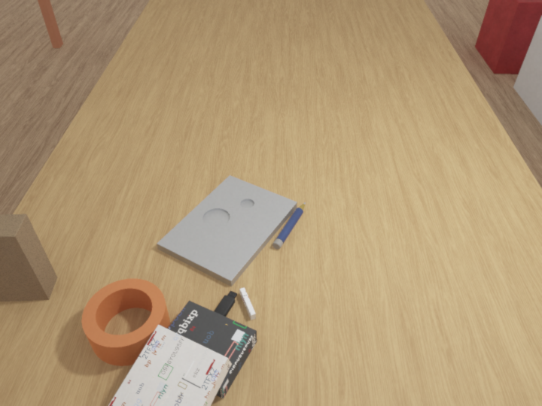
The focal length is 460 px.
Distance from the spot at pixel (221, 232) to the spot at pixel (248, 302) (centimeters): 15 cm
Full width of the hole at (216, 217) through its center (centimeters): 5 cm
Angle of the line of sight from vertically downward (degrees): 48 degrees
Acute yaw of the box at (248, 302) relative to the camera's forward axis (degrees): 22 degrees
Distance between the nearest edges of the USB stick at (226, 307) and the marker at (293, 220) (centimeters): 11 cm
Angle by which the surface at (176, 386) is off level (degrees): 15 degrees
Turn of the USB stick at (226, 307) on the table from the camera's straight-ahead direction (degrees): 25 degrees
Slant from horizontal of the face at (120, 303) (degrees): 90 degrees
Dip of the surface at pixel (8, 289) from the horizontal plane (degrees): 90 degrees
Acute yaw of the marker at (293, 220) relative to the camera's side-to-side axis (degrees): 64 degrees
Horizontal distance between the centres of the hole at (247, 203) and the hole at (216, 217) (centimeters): 7 cm
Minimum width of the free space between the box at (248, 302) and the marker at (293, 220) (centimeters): 10 cm
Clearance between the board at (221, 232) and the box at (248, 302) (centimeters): 2 cm
